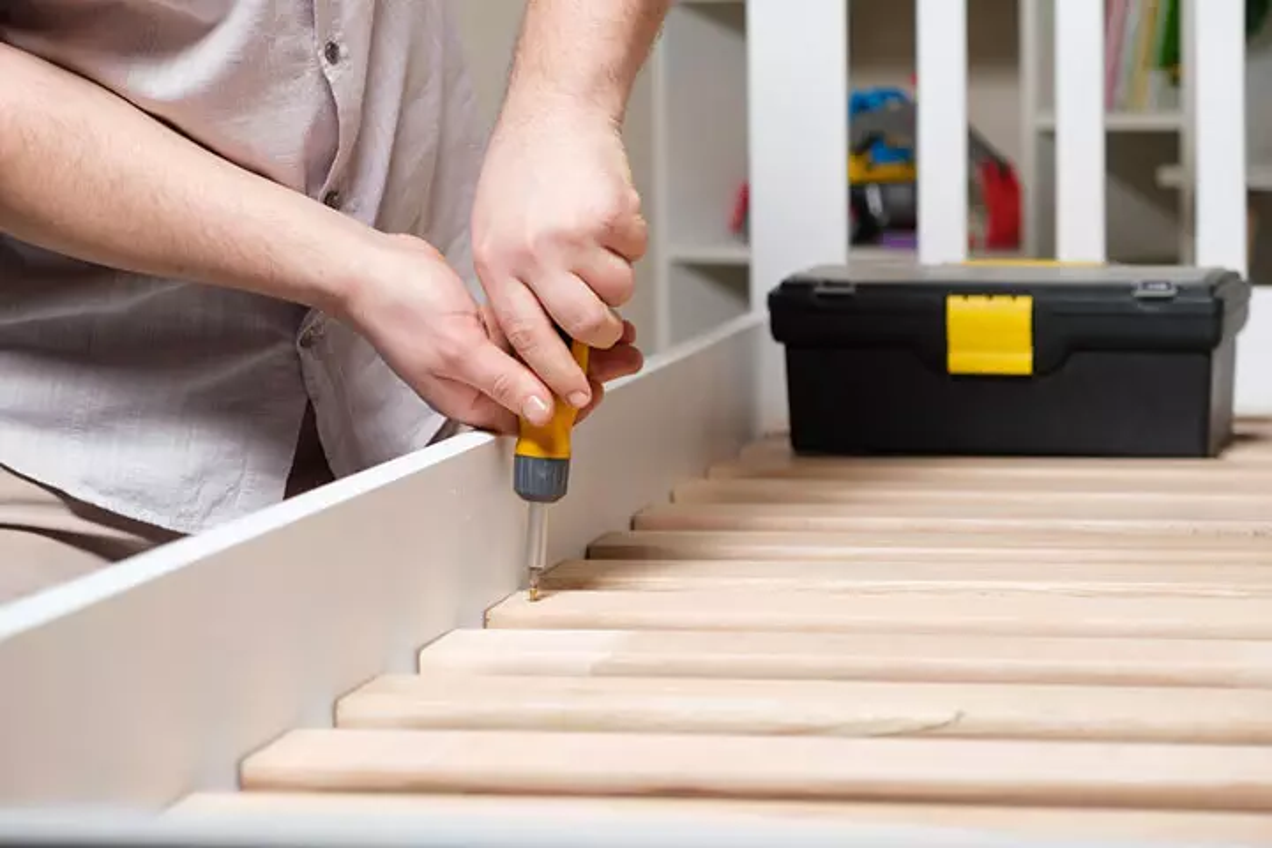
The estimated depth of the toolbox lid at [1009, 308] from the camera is 2.0 m.
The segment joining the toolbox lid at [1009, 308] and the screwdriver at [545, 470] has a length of 0.6 m.
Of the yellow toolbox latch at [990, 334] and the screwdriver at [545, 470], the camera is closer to the screwdriver.
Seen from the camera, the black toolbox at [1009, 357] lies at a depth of 2.0 m.
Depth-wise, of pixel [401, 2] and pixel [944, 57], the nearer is pixel [401, 2].
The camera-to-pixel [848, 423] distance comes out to 2.0 m.
